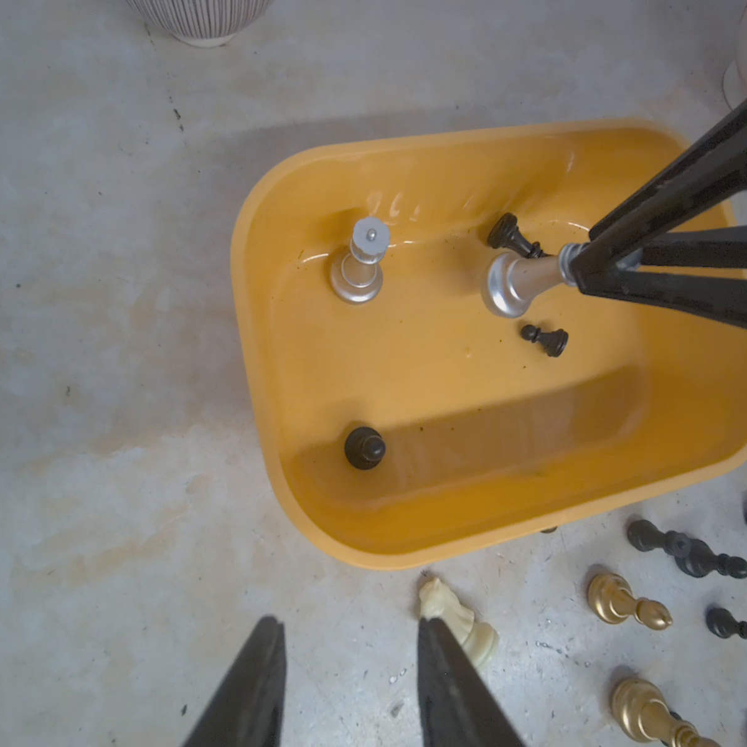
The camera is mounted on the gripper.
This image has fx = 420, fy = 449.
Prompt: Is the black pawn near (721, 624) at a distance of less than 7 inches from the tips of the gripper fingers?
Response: Nope.

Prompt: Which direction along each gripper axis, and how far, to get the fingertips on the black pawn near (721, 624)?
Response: 8.8 inches to the right, 5.3 inches down and 3.8 inches forward.

